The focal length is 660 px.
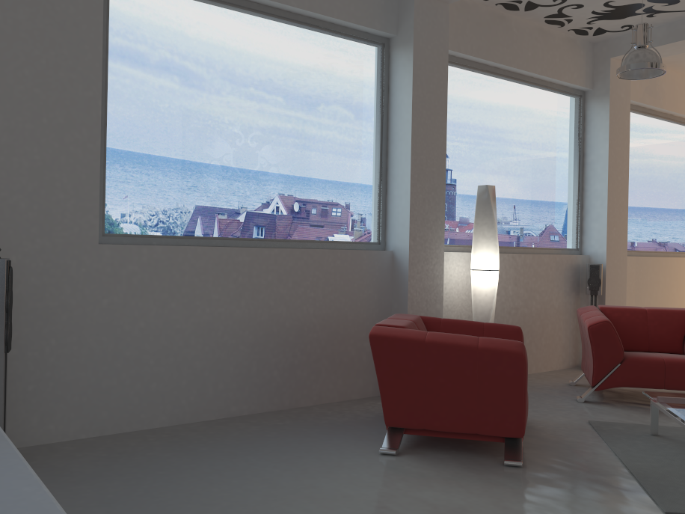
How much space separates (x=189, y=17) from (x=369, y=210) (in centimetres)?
204

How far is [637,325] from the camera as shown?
5864mm

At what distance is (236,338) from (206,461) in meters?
1.14

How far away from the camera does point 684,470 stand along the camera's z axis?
368 cm

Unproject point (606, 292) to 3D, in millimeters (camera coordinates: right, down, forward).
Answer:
(2806, 374, 7042)

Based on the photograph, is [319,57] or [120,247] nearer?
[120,247]

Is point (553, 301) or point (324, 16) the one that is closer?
point (324, 16)

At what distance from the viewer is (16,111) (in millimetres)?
3851

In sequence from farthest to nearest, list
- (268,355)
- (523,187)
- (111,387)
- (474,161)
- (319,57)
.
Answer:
1. (523,187)
2. (474,161)
3. (319,57)
4. (268,355)
5. (111,387)

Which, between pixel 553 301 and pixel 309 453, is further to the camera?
pixel 553 301

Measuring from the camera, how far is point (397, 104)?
18.1ft

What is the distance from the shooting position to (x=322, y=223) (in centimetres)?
528

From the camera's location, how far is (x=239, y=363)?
473 centimetres

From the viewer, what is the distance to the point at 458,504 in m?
3.14

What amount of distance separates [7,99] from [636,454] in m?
4.24

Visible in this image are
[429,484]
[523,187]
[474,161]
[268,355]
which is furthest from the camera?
[523,187]

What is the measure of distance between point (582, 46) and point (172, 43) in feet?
15.0

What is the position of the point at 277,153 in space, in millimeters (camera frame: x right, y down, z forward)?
(-490, -788, 5028)

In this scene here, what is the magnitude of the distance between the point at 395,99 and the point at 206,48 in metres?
1.66

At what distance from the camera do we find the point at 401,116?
548 centimetres

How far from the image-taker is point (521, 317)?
6.54m

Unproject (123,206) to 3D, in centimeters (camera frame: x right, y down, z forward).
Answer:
(-143, -33, 435)

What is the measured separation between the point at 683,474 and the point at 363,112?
11.4 ft
